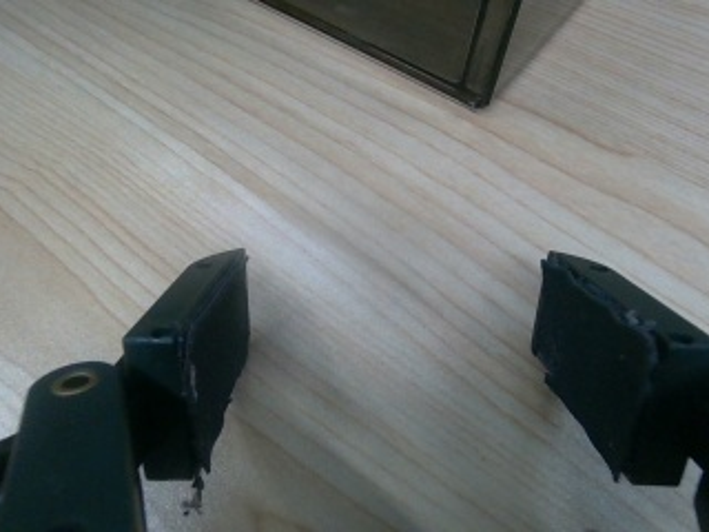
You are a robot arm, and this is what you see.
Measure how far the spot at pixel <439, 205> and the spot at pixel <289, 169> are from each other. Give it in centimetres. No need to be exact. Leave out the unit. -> 4
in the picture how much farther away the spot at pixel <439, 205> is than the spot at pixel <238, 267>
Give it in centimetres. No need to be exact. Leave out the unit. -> 4
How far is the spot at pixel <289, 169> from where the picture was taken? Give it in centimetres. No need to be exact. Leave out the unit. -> 13
